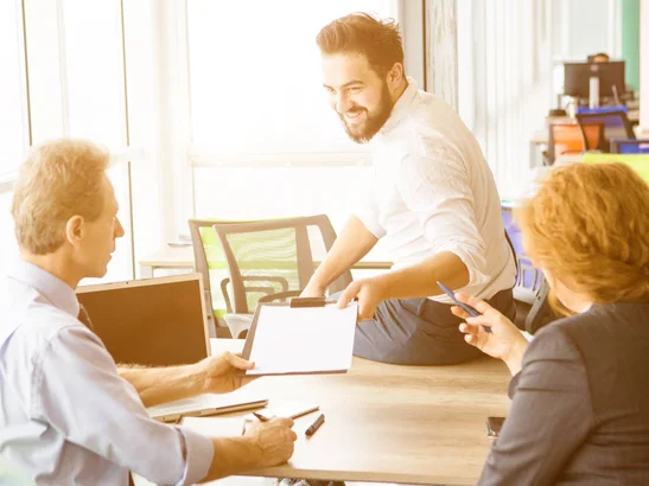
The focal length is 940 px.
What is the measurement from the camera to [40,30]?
15.6ft

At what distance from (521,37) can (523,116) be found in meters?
1.07

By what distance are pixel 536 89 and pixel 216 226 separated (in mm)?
11091

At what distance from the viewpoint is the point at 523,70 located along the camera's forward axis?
12.8 meters

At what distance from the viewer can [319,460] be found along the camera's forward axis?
206 cm

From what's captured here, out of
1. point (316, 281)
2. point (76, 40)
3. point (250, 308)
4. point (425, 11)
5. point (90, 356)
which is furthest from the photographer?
point (425, 11)

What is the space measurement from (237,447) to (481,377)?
855 millimetres

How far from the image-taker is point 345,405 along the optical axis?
2.41 metres

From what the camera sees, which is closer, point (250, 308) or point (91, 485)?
point (91, 485)

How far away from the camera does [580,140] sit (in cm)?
917

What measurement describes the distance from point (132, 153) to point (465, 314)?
14.7 ft

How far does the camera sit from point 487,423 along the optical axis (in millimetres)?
2216

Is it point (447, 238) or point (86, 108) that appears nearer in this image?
point (447, 238)

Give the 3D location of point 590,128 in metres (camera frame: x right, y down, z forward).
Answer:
(2.54, -1.09, 9.02)

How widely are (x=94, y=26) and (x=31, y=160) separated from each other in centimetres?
443

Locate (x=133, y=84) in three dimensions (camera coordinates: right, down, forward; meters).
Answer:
(-1.32, -1.10, 6.52)

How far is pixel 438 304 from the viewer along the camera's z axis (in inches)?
106

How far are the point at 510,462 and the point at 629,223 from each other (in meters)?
0.46

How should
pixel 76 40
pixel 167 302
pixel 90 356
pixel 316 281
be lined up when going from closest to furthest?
pixel 90 356 → pixel 167 302 → pixel 316 281 → pixel 76 40

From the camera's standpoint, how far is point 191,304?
8.14ft

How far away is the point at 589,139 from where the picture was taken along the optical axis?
9045 millimetres

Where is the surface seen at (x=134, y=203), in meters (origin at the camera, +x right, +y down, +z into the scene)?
(-1.33, -0.28, 6.59)

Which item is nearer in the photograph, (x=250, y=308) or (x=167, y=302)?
(x=167, y=302)
